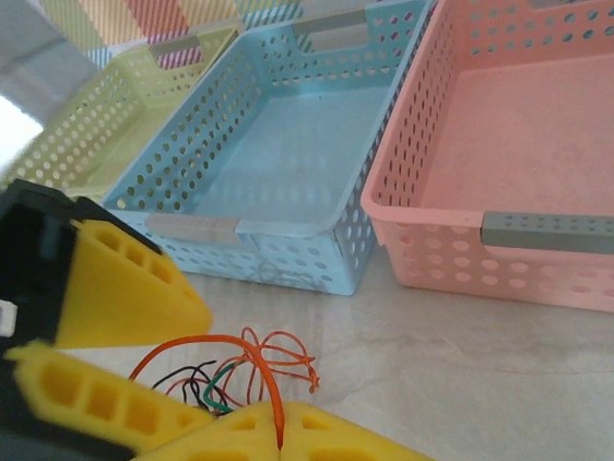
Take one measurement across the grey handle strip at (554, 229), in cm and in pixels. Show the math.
Real size: about 1.6 cm
Endpoints: (554, 250), (555, 214)
Size in pixels = sqrt((555 - 554)^2 + (250 - 214)^2) = 36 px
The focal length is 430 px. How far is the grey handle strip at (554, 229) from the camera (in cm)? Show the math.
Depth = focal length * real size / size in pixels = 430 * 1.6 / 36 = 19.1 cm
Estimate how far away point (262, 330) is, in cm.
31.4
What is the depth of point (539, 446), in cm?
21.0
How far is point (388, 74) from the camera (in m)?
0.443
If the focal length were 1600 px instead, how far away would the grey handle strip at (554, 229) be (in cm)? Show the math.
Depth = focal length * real size / size in pixels = 1600 * 1.6 / 36 = 71.1 cm
